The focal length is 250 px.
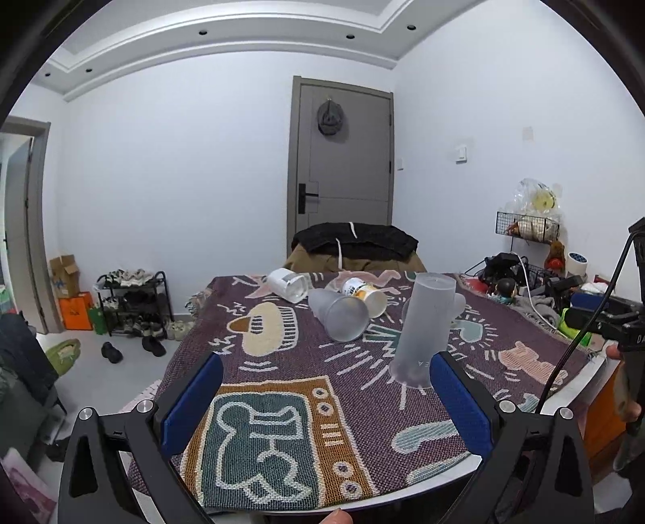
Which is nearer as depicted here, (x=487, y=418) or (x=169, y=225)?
(x=487, y=418)

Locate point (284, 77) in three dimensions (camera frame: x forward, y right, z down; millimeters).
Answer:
(1486, -323, -1638)

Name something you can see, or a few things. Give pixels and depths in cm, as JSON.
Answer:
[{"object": "frosted plastic cup", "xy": [423, 327], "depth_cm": 29.9}, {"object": "white jar", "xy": [288, 284], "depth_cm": 58.1}]

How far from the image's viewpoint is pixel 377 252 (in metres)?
0.95

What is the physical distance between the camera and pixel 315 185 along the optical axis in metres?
1.83

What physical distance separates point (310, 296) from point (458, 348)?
332 mm

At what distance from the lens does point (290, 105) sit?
62.47 inches

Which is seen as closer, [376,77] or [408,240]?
[408,240]

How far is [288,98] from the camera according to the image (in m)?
1.56

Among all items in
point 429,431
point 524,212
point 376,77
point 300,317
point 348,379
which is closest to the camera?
point 429,431

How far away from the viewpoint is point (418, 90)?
4.479ft

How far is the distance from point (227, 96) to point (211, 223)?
41.67 inches

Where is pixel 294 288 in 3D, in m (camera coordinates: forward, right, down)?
(0.593, -0.074, 0.021)

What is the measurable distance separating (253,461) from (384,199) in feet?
6.85

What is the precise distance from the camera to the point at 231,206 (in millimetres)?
1736

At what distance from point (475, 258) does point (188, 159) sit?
2055 mm

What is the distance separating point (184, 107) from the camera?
1.37 meters

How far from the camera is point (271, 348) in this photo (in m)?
0.41
